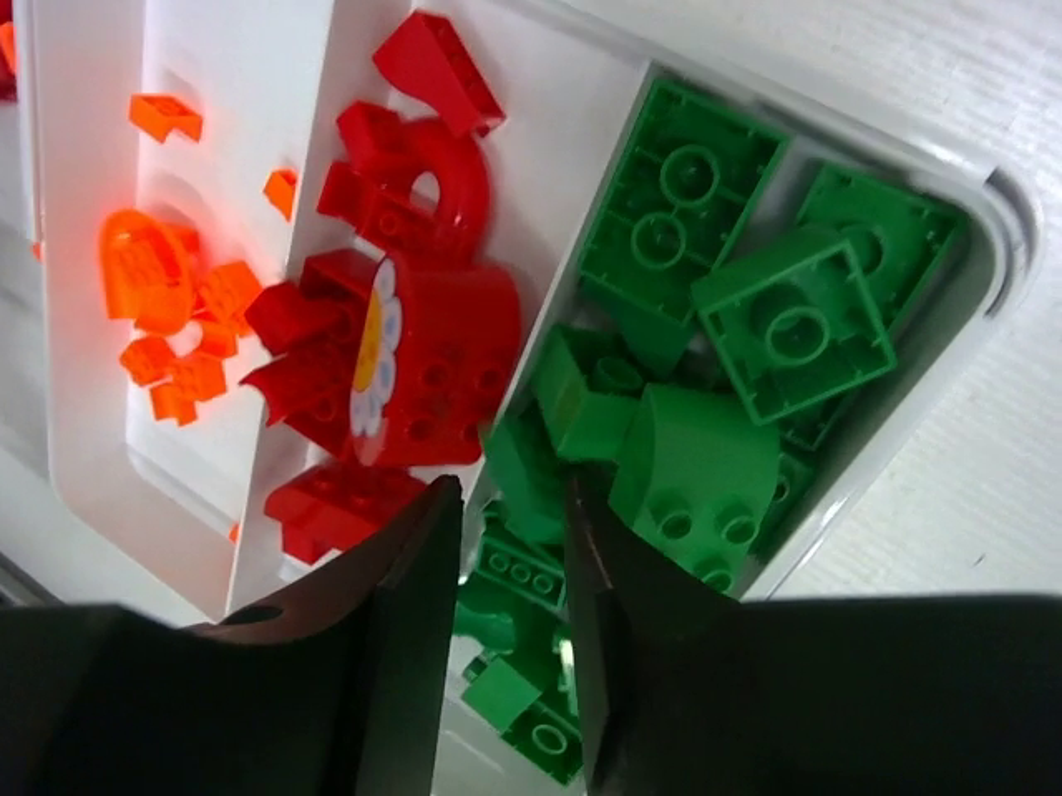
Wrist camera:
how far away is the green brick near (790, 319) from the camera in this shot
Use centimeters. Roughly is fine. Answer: 14cm
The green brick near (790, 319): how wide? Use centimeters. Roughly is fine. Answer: 3cm
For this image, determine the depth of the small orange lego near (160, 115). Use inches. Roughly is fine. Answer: 8in
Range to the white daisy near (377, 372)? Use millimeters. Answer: 182mm
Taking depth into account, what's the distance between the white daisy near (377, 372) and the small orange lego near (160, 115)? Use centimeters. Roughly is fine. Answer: 12cm
